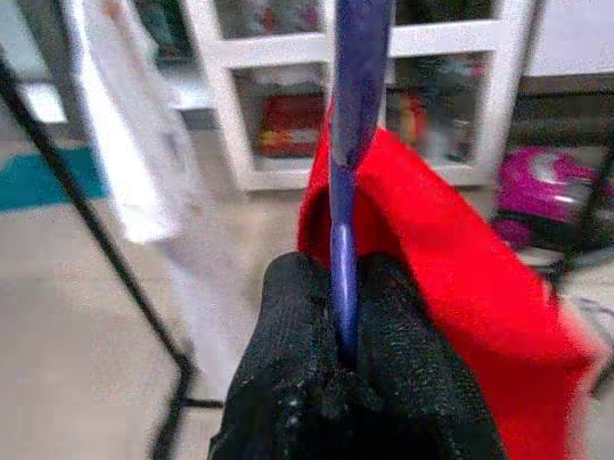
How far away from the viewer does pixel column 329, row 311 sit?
2.9 inches

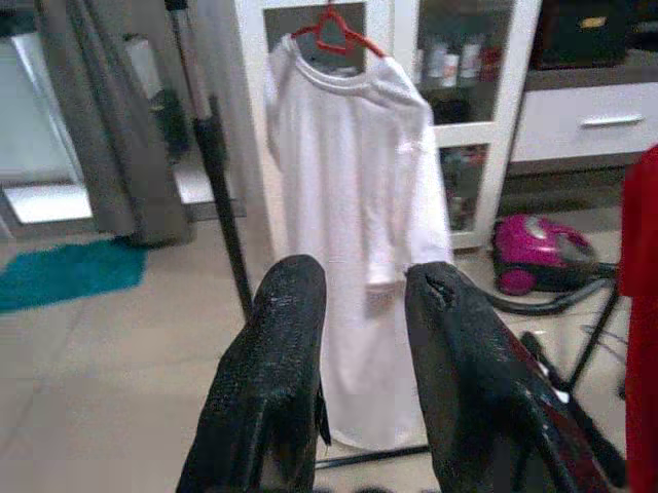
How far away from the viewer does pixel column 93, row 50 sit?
44.2 inches

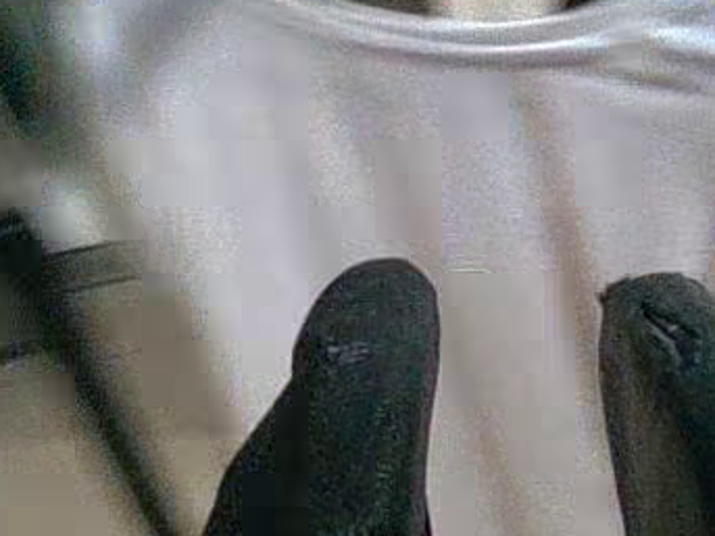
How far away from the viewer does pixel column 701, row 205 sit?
12.6 inches

